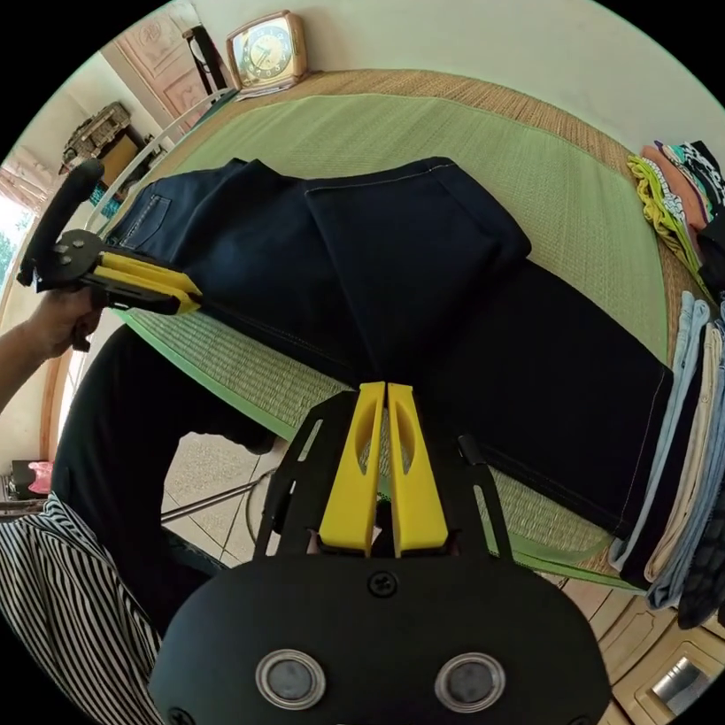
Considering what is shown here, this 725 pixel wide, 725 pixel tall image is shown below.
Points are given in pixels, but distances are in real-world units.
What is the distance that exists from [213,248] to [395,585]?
15.85 inches

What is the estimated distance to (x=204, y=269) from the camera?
0.29 meters

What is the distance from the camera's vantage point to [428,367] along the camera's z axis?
0.21m

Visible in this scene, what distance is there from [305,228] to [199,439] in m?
1.15

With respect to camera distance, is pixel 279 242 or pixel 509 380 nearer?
pixel 509 380

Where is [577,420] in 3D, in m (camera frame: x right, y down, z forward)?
(0.195, 0.047, 0.168)

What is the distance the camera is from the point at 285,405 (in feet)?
0.76

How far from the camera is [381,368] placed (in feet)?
0.69

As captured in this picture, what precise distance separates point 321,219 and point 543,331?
0.28 metres

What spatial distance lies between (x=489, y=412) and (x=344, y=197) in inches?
11.85

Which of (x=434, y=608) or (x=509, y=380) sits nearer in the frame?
(x=434, y=608)

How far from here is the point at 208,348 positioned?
265mm

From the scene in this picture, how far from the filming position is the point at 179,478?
995mm

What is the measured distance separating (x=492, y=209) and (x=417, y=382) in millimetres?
222

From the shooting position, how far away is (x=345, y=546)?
5.3 centimetres

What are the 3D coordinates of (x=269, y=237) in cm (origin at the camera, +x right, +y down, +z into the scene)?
(-12.0, -16.1, 29.0)

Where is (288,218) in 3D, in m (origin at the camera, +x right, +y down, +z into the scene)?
(-0.099, -0.190, 0.294)

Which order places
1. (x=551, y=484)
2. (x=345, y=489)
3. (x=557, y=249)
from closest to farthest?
(x=345, y=489) → (x=551, y=484) → (x=557, y=249)

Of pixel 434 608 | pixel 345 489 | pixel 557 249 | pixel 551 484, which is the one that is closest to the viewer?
pixel 434 608

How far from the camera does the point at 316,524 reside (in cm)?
5.8

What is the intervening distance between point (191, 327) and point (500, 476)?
0.38 meters

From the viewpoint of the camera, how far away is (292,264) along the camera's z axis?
26.9cm

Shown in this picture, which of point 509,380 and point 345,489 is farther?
point 509,380
